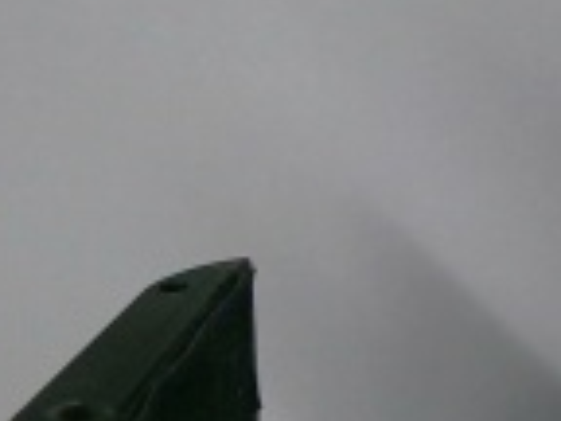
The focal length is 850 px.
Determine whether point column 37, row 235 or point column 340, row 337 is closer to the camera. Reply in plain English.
Comparing how far point column 37, row 235 and point column 340, row 337 are from the camera, the nearer is point column 340, row 337.

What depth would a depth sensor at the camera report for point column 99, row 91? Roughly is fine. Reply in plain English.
As far as I can tell, point column 99, row 91 is 178 millimeters from the camera.

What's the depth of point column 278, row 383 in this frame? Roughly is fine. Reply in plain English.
From the viewpoint of this photo, point column 278, row 383 is 146 millimeters away.

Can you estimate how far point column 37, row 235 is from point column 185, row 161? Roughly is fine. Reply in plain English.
The real-world distance between point column 185, row 161 and point column 37, row 235 is approximately 32 millimeters.

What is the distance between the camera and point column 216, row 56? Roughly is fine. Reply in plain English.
The camera depth at point column 216, row 56 is 171 millimeters.

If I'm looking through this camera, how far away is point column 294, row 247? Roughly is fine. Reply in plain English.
Point column 294, row 247 has a depth from the camera of 152 millimeters.

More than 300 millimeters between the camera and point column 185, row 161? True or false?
False.

